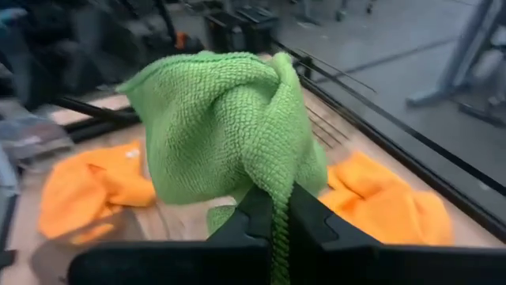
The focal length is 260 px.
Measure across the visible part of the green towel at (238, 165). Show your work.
Actual size ≈ 8.2 cm
Opposite edges: (159, 196), (312, 137)
Apparent size = √((312 - 159)² + (196 - 137)²) = 164 px
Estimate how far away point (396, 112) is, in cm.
200.3
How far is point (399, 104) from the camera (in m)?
2.079
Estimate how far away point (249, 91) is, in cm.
10.4
